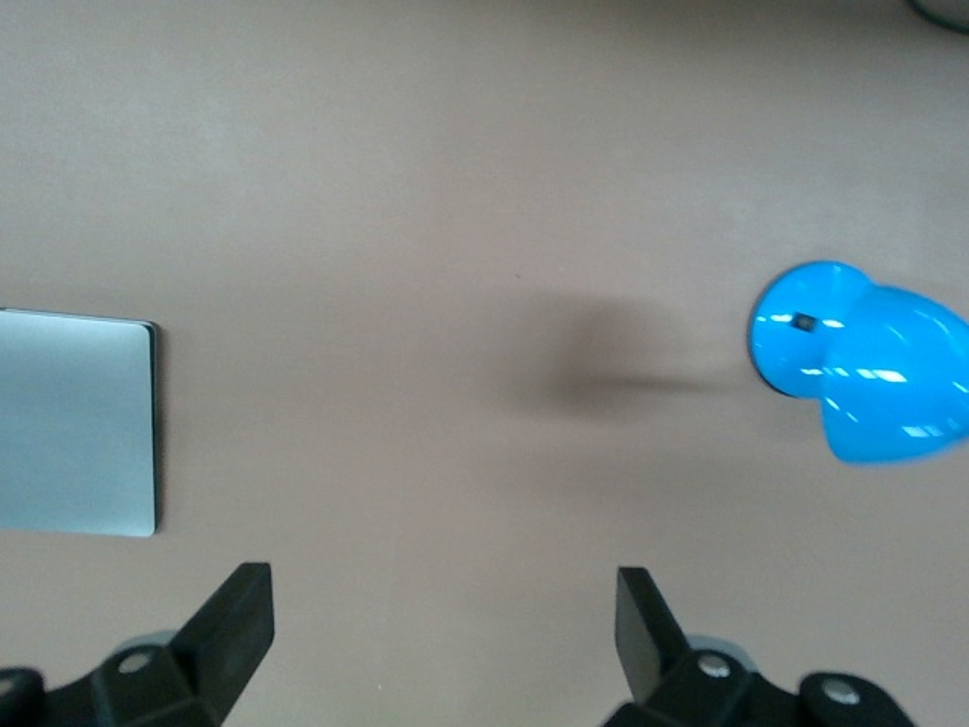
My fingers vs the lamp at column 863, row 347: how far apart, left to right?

right: 9.3 in

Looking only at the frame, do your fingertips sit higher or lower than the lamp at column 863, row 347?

lower

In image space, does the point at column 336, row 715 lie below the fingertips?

yes

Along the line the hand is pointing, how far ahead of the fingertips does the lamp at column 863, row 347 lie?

approx. 7.4 in

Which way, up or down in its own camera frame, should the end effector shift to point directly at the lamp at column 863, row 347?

up

